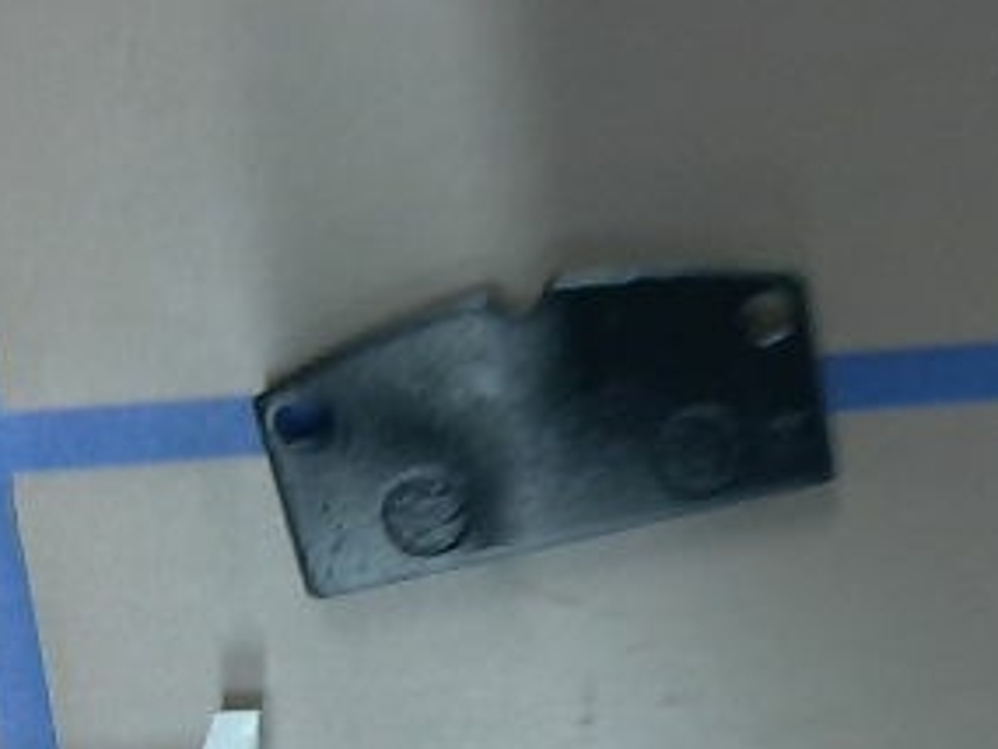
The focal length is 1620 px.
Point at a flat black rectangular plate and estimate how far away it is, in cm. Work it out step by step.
Pixel: (548, 425)
Opposite edges: (276, 474), (818, 348)
Size in the image = sqrt((818 - 276)**2 + (474 - 348)**2) = 556 px
Physical size ~ 8.9 cm
Depth = focal length * physical size / size in the image = 1620 * 8.9 / 556 = 25.9 cm
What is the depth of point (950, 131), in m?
0.26
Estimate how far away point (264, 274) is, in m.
0.26
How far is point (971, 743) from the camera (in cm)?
29.5
